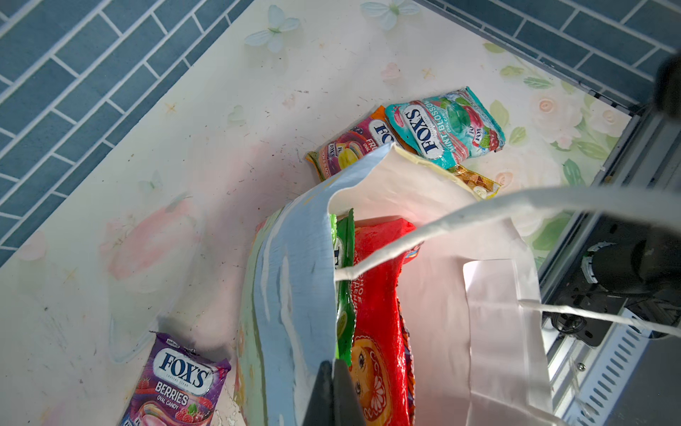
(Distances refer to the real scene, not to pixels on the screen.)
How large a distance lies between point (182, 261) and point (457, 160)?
1.498 ft

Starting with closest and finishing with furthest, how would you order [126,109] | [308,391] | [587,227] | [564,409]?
[308,391] → [564,409] → [587,227] → [126,109]

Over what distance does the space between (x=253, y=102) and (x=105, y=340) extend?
445 millimetres

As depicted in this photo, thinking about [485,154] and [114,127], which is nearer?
[485,154]

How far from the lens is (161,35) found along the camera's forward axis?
429 mm

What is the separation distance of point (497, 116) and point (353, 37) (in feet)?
0.976

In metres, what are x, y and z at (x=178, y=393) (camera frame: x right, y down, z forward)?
(-0.210, 0.211, 0.325)

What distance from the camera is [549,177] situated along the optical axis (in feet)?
1.248

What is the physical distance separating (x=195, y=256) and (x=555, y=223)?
57.5cm

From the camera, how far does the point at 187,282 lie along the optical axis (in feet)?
1.267

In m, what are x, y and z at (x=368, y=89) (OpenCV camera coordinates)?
(0.066, -0.237, 0.434)

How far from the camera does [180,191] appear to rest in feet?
1.379

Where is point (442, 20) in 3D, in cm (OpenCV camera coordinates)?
(21.1, -37.3, 45.7)

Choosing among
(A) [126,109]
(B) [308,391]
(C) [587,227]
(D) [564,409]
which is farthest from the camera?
(A) [126,109]

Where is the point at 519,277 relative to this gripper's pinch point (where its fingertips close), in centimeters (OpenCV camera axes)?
(16.1, -1.1, 11.0)

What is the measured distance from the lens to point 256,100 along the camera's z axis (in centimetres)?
44.6

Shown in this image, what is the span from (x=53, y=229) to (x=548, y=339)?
2.694 feet

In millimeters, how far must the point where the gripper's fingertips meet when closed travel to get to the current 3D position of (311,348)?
10

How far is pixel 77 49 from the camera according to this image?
0.359 m

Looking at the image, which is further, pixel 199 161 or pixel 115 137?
pixel 115 137

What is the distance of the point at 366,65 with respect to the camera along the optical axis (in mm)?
445

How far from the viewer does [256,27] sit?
48.2 centimetres

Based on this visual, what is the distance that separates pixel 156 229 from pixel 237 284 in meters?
0.176

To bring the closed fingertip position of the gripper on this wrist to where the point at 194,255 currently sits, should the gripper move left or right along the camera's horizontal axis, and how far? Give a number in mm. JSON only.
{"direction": "left", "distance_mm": 229}

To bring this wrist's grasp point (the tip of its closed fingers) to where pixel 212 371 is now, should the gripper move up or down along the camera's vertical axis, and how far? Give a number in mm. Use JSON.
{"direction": "down", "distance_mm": 138}

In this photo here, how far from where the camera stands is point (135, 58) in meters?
0.418
